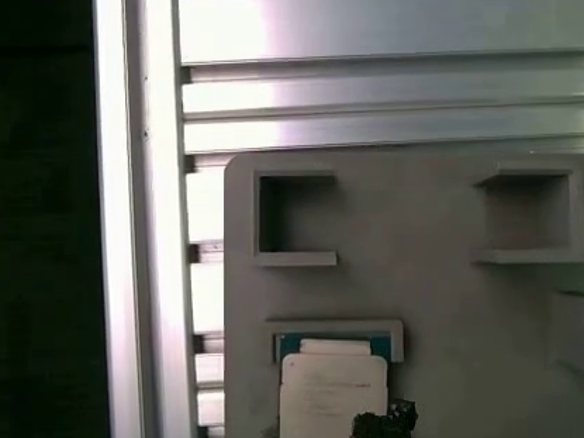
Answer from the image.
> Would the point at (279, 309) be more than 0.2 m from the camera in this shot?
yes
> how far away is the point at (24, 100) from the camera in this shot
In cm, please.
111.5 cm
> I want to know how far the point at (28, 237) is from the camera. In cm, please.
110.6 cm
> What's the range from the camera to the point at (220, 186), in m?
0.252 m
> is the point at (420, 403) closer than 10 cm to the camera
no
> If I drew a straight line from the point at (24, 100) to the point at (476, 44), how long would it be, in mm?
1060 mm
